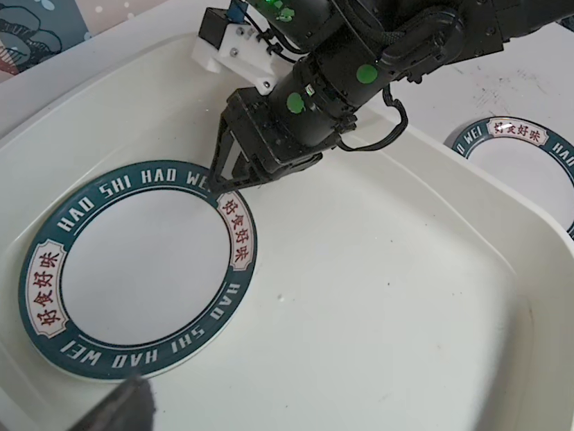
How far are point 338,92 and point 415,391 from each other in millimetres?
241

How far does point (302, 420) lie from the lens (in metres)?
0.400

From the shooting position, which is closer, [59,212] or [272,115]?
[272,115]

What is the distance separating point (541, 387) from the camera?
0.373m

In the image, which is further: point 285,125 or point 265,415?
point 265,415

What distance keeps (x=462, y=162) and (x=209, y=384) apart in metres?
0.273

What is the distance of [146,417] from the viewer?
10.9 cm

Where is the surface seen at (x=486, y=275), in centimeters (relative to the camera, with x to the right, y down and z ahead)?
(19.6, 5.4, 44.4)

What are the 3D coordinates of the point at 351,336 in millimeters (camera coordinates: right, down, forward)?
(60, 96, 428)

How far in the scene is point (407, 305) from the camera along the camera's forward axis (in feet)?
1.437

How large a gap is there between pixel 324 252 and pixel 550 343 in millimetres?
214

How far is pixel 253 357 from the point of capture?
42.4 cm

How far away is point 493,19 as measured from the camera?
251 mm

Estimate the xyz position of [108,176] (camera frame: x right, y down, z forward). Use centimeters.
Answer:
(-16.1, -3.9, 48.1)

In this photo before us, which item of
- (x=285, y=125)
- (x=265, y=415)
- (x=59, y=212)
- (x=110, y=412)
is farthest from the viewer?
(x=59, y=212)

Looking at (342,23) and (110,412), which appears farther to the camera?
(342,23)

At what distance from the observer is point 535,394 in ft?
1.236

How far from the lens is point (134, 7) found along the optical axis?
64.8cm

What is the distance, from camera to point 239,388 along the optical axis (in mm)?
414

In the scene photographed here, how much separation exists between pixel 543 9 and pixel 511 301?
278 mm

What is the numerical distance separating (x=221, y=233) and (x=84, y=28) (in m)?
0.338

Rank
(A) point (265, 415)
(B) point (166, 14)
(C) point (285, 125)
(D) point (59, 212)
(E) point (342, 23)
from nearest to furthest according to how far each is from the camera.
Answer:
1. (E) point (342, 23)
2. (C) point (285, 125)
3. (A) point (265, 415)
4. (D) point (59, 212)
5. (B) point (166, 14)

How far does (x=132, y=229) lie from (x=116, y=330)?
3.44 inches
